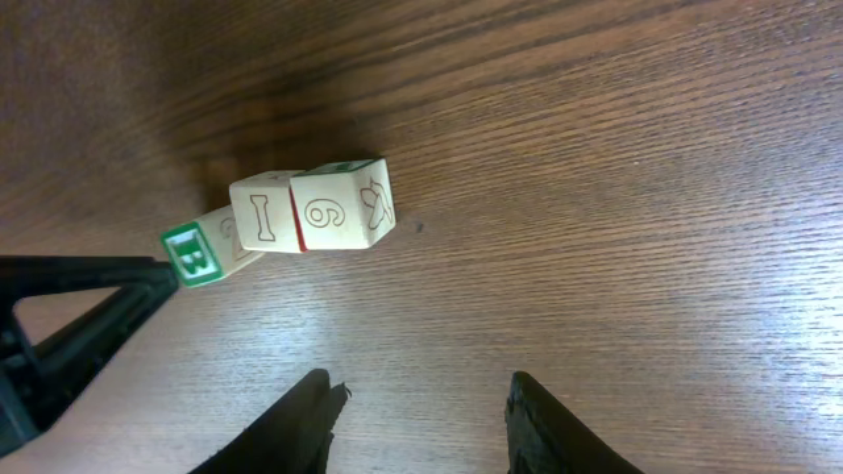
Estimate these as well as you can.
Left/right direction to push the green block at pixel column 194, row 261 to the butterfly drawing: right.
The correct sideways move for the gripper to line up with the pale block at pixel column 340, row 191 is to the left.
